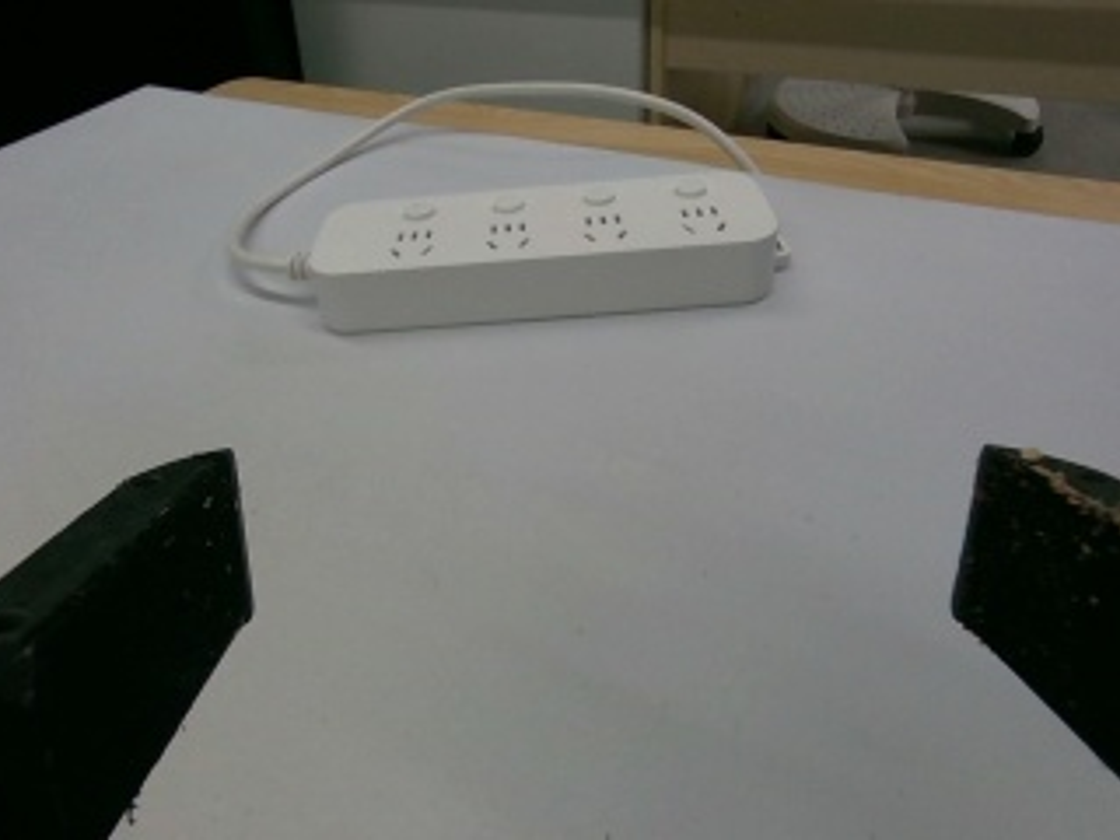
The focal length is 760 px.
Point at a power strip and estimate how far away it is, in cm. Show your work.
Position in the image: (652, 243)
Edges: (308, 269), (776, 234)
Apparent span = √((776 - 308)² + (269 - 234)²) = 469 px
Physical span ≈ 19.5 cm
Depth = focal length · physical span / apparent span = 760 · 19.5 / 469 = 31.6 cm
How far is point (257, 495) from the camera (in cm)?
26.7
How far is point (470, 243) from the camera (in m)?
0.328
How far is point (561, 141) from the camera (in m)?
0.512
